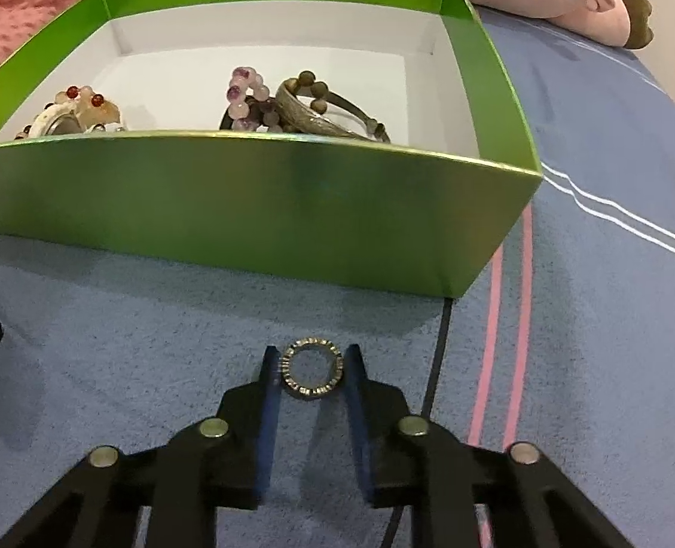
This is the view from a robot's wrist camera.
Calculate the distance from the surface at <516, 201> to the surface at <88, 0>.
About 31.9cm
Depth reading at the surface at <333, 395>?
About 12.5cm
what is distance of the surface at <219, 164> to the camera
About 9.1cm
